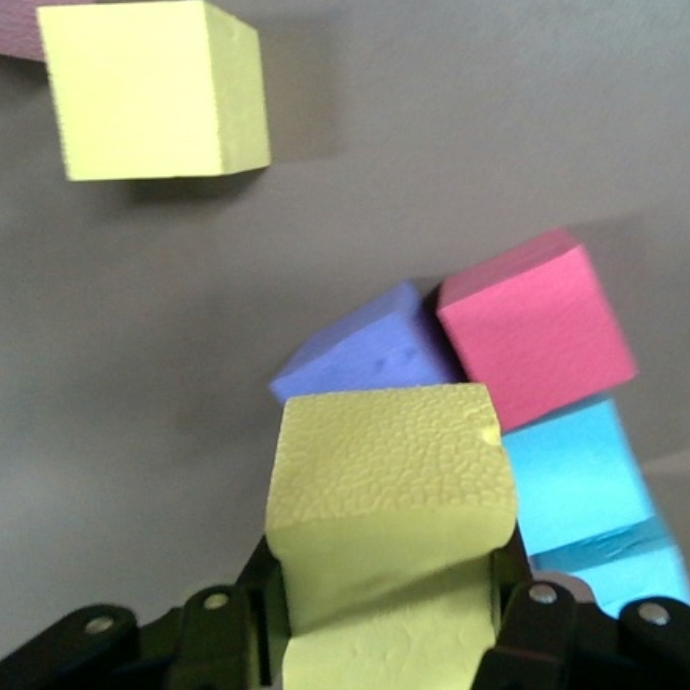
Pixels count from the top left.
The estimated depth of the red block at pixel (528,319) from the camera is 237 millimeters.
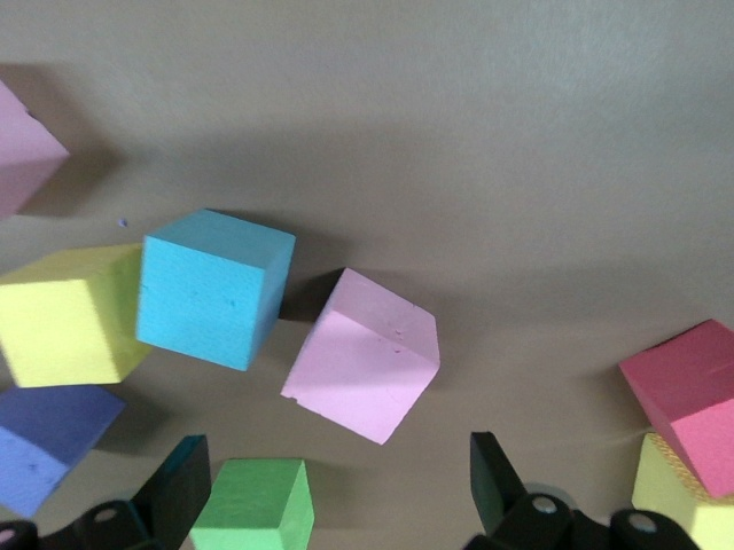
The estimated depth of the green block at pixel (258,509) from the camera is 286 millimeters.
